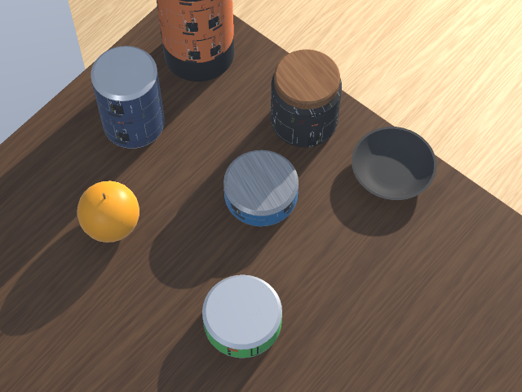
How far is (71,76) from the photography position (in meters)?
1.881

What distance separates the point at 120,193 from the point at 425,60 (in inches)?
50.31

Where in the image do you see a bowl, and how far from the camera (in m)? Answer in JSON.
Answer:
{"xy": [394, 163], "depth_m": 1.247}

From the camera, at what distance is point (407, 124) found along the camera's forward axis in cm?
222.3

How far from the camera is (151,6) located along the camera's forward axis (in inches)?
93.23

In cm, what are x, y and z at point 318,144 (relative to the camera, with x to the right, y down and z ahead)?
(6.8, -6.1, 126.4)

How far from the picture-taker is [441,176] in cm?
124.3

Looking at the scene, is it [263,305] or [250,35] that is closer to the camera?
[263,305]

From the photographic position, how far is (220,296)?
1.134 meters

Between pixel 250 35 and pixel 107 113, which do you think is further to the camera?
pixel 250 35

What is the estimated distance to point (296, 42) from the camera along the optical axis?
2.322 metres

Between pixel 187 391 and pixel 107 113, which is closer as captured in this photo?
pixel 187 391

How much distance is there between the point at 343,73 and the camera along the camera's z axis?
7.495 ft

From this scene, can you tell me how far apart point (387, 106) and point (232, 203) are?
3.646 feet

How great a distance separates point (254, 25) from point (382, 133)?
114.3 centimetres

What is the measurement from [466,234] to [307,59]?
0.269m

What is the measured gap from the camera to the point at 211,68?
50.68 inches

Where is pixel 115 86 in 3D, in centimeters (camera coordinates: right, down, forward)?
(-16.0, -12.0, 117.0)

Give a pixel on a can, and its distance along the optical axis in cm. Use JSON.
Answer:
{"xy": [242, 316], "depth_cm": 112.3}
